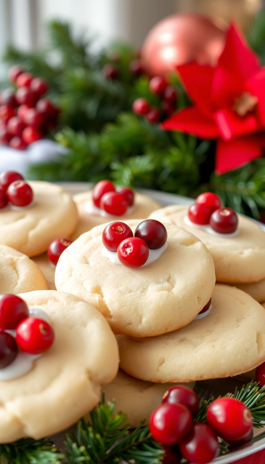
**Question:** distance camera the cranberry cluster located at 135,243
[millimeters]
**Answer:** 284 millimeters

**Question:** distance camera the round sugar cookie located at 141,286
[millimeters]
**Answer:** 283 millimeters

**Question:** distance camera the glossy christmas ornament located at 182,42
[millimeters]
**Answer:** 480 millimeters

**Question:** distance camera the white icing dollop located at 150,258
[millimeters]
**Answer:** 293 millimeters

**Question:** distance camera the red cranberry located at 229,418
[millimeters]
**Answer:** 244 millimeters

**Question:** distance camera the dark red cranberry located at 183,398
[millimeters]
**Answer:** 251 millimeters

